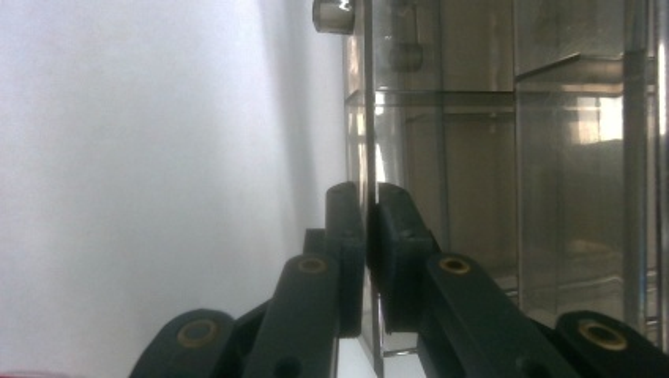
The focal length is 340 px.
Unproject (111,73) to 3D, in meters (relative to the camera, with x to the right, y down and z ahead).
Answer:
(-0.086, -0.045, 0.131)

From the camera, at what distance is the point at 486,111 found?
169 mm

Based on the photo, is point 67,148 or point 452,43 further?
point 452,43

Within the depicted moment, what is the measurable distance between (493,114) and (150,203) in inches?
6.39

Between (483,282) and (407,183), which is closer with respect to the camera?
(483,282)

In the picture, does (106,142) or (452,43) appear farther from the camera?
(452,43)

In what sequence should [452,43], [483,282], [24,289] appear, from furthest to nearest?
[452,43] → [24,289] → [483,282]

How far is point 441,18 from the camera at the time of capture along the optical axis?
0.530 ft

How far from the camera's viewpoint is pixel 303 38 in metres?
0.146

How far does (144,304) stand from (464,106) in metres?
0.169

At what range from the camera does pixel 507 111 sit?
17.1cm

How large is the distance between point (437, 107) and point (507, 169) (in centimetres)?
4.8

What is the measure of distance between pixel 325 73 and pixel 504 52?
3.57 inches

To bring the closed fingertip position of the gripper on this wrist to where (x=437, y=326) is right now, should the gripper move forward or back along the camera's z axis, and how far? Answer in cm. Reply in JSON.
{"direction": "back", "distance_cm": 4.2}

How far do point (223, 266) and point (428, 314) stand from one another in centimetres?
9.7

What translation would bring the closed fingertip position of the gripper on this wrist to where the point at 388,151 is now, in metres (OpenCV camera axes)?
(0.017, -0.026, 0.050)

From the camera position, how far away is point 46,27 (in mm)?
125

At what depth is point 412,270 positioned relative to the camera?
7.7cm

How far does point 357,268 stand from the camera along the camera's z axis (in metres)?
0.076

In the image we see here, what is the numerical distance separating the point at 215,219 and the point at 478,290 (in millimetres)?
110

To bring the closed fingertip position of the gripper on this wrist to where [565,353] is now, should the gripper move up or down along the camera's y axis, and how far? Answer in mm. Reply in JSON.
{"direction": "down", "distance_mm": 18}

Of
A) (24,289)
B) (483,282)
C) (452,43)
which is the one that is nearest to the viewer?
(483,282)

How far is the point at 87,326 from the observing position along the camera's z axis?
0.443 feet

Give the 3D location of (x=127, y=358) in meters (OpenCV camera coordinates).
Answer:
(-0.084, 0.069, 0.139)

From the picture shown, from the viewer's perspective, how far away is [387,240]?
0.082 metres

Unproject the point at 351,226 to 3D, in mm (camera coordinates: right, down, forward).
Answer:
(4, 9, 82)

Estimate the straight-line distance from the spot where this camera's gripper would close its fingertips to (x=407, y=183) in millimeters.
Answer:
62
